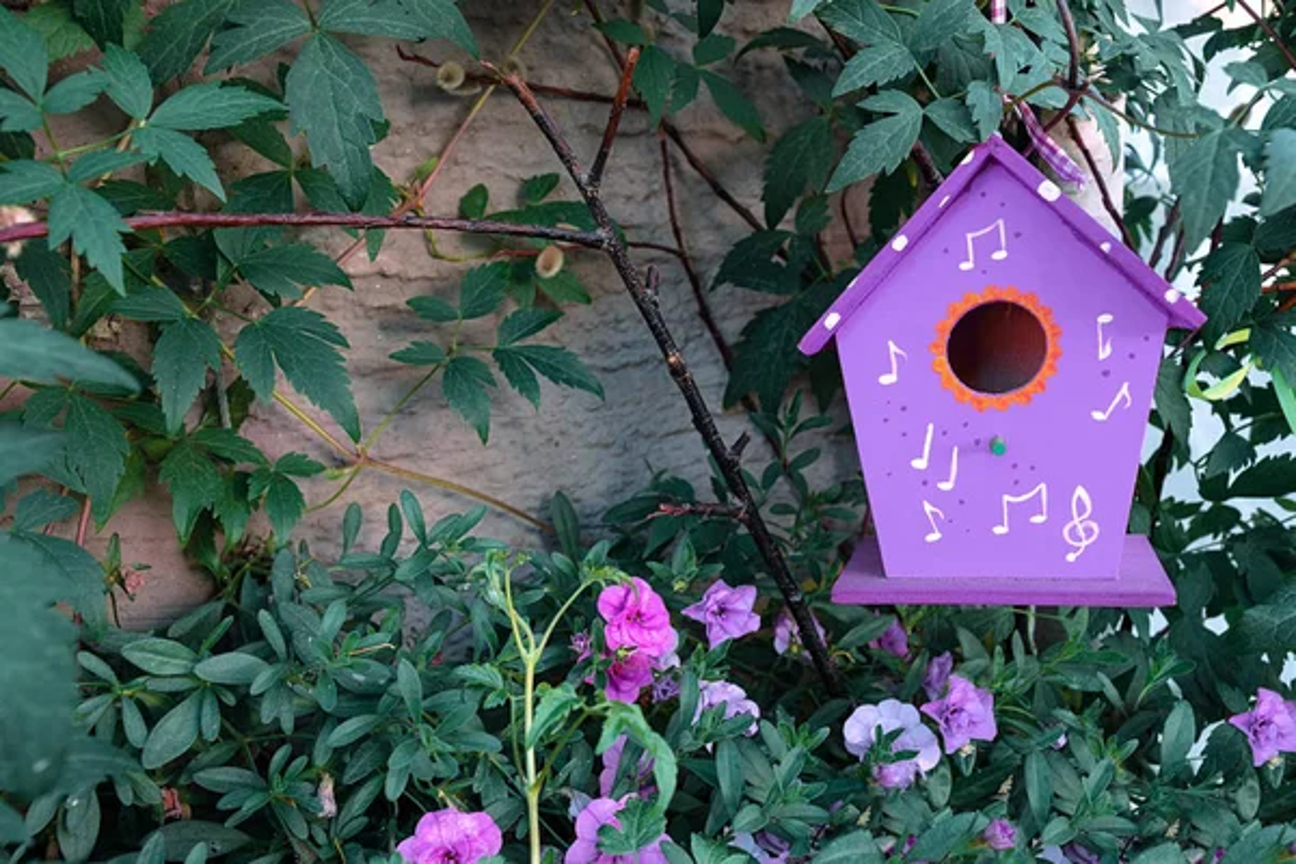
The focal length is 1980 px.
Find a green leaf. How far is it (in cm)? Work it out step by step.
Pixel: (335, 111)
Endpoints: (316, 35), (359, 204)
Apparent size = √((359 − 316)² + (204 − 35)²) = 174 px
True size ≈ 6.7 cm
Depth = focal length × true size / apparent size = 1980 × 6.7 / 174 = 76.2 cm
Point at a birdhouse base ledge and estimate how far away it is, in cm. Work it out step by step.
Pixel: (1005, 590)
Endpoints: (832, 590), (1169, 582)
Apparent size = √((1169 − 832)² + (590 − 582)²) = 337 px
True size ≈ 13.3 cm
Depth = focal length × true size / apparent size = 1980 × 13.3 / 337 = 78.1 cm
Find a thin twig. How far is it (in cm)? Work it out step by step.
Pixel: (685, 387)
Endpoints: (517, 76), (841, 690)
Apparent size = √((841 − 517)² + (690 − 76)²) = 694 px
True size ≈ 28.9 cm
Depth = focal length × true size / apparent size = 1980 × 28.9 / 694 = 82.5 cm
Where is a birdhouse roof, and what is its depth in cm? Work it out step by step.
Pixel: (942, 208)
Endpoints: (852, 281), (1171, 286)
Apparent size = √((1171 − 852)² + (286 − 281)²) = 319 px
True size ≈ 12.0 cm
Depth = focal length × true size / apparent size = 1980 × 12.0 / 319 = 74.5 cm
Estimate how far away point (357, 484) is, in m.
0.93
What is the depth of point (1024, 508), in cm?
78.0
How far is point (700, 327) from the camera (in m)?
1.00
